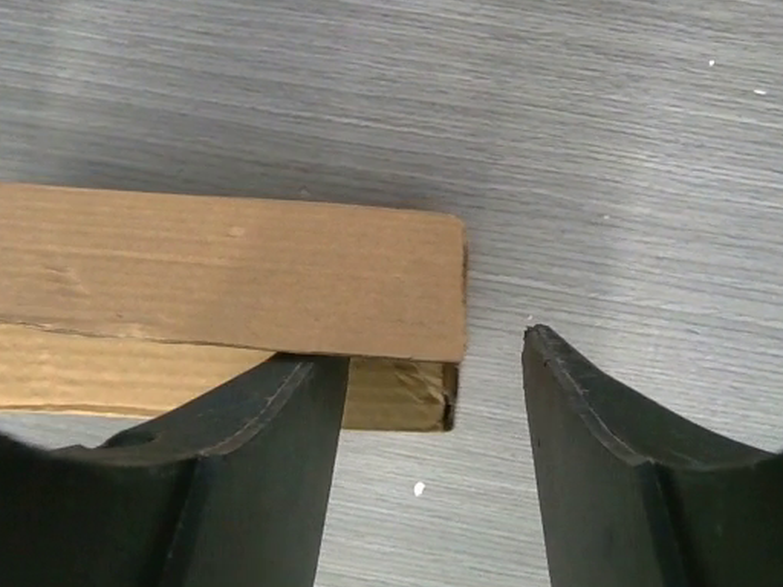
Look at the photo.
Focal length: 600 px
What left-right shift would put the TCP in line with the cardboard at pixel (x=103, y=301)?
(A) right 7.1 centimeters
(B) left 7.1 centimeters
B

